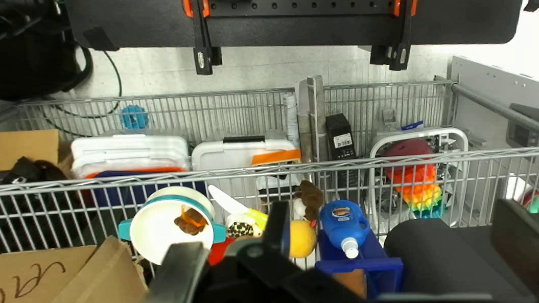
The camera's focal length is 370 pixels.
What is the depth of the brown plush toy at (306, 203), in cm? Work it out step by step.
Actual span ~ 6.0 cm
Opposite edges: (301, 219), (314, 185)
Span in pixels = sqrt((314 - 301)**2 + (219 - 185)**2) = 36 px
Distance = focal length * actual span / span in pixels = 370 * 6.0 / 36 = 61.7 cm
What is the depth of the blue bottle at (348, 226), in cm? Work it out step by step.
Actual span ~ 7.0 cm
Opposite edges: (328, 237), (365, 217)
Span in pixels = sqrt((365 - 328)**2 + (237 - 217)**2) = 42 px
Distance = focal length * actual span / span in pixels = 370 * 7.0 / 42 = 61.7 cm
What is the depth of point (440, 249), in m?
0.598
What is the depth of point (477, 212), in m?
1.116
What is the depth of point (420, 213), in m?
1.062
